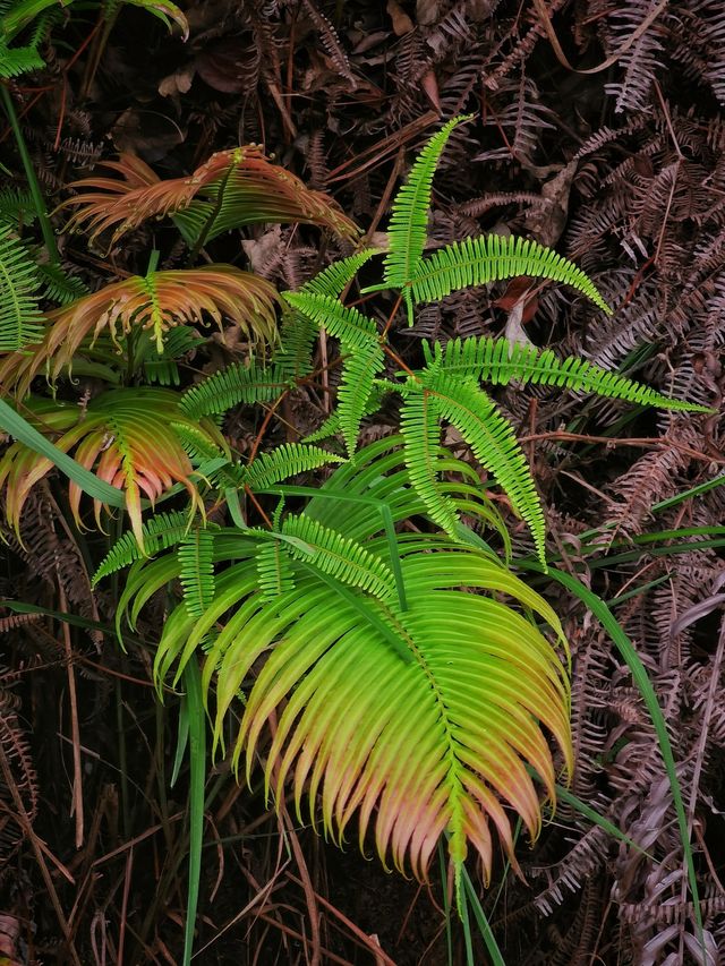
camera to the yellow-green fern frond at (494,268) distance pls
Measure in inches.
The camera is 32.5 inches from the yellow-green fern frond at (494,268).
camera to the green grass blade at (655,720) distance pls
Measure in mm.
Somewhere near 833 millimeters.
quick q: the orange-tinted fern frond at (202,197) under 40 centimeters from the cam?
No.
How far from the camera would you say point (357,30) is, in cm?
Estimated at 106.2 centimeters.
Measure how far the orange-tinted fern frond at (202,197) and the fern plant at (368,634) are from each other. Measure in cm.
Approximately 33.2 centimeters.
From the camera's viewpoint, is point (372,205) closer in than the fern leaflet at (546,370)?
No.
